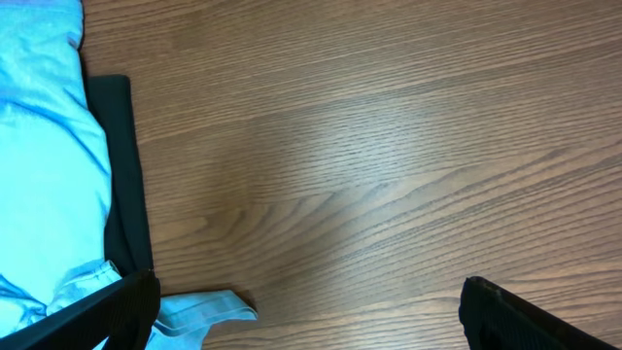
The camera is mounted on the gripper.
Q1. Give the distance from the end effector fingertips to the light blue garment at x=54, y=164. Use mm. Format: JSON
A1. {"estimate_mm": 325}

